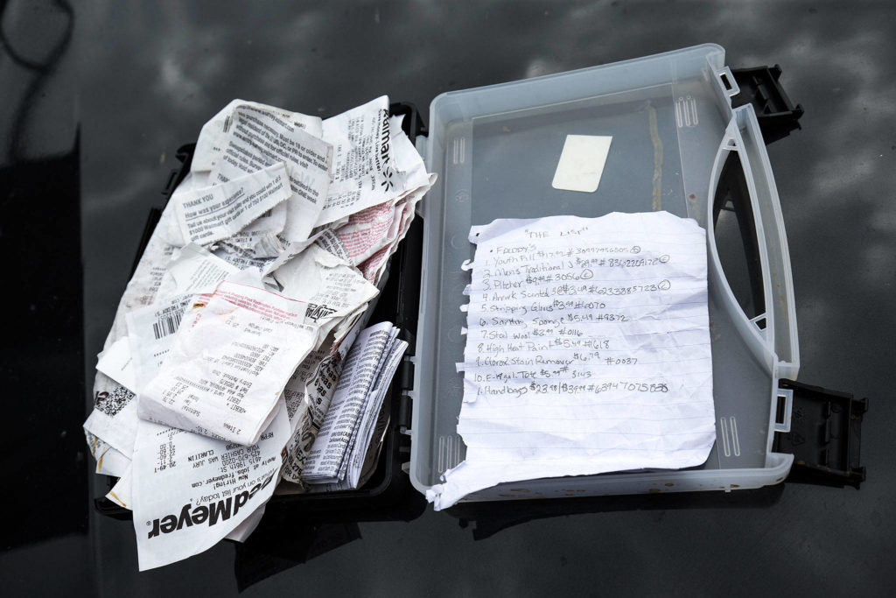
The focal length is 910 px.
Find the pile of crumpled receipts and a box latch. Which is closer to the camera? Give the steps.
Pile of crumpled receipts: at (256, 326), depth ≈ 49.0 cm
Box latch: at (821, 434), depth ≈ 44.0 cm
Depths: 44.0 < 49.0
Answer: box latch
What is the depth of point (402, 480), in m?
0.47
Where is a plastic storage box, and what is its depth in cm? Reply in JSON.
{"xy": [635, 178], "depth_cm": 53.0}
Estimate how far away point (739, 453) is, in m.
0.44
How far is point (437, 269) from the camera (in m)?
0.53
